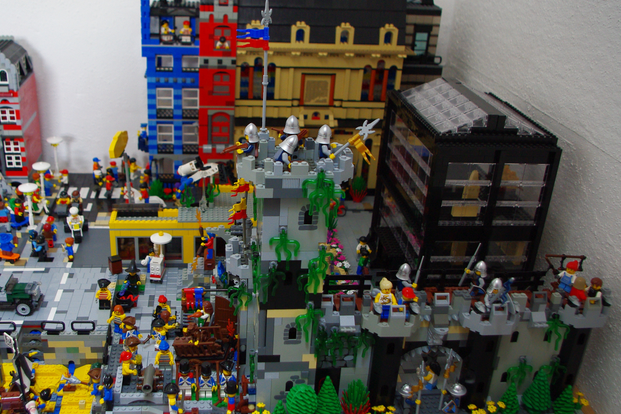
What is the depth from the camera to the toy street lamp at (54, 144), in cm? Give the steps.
Edges: (57, 136), (54, 175)
Actual size parallel to the image plane: about 8.1 cm
Size in pixels = sqrt((57 - 54)^2 + (175 - 136)^2) = 39 px
Focal length: about 650 px
Distance from the camera = focal length * actual size / size in pixels = 650 * 8.1 / 39 = 135.0 cm
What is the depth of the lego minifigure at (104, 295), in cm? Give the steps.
Edges: (103, 278), (103, 309)
Actual size parallel to the image plane: about 4.4 cm
Size in pixels = 309 - 278 = 31 px
Distance from the camera = focal length * actual size / size in pixels = 650 * 4.4 / 31 = 92.3 cm
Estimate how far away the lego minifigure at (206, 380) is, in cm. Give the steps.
Edges: (205, 361), (208, 398)
Actual size parallel to the image plane: about 4.3 cm
Size in pixels = sqrt((208 - 205)^2 + (398 - 361)^2) = 37 px
Distance from the camera = focal length * actual size / size in pixels = 650 * 4.3 / 37 = 75.5 cm
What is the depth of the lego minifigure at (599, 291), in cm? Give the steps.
Edges: (596, 277), (596, 303)
Actual size parallel to the image plane: about 3.0 cm
Size in pixels = 303 - 277 = 26 px
Distance from the camera = focal length * actual size / size in pixels = 650 * 3.0 / 26 = 75.0 cm
